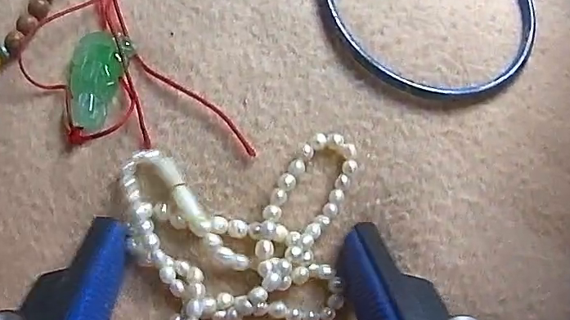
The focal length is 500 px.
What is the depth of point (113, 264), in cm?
10.4
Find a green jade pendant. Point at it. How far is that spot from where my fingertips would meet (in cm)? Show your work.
Where the fingertips would meet: at (232, 234), depth ≈ 12.9 cm
Green jade pendant: at (99, 62), depth ≈ 13.9 cm
Forward = object depth - fingertip depth = 13.9 - 12.9 = 1.0 cm
Right of the fingertips ≈ -3.8 cm
Down from the fingertips ≈ -4.6 cm
Straight-line distance = √(forward² + right² + down²) = √(1.0² + (-3.8)² + (-4.6)²) = 6.0 cm
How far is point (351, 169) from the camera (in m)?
0.123
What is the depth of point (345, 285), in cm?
11.1
